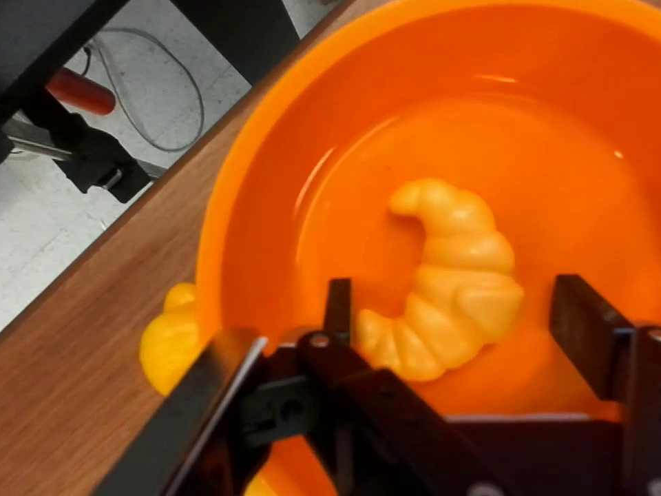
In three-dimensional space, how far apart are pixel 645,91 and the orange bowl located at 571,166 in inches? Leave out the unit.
1.2
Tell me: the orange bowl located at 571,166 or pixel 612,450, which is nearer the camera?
pixel 612,450
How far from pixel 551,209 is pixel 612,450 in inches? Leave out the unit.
3.6
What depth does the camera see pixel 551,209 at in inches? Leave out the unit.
6.2
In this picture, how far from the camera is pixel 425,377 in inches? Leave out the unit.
6.2
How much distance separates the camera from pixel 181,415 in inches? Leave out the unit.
3.8
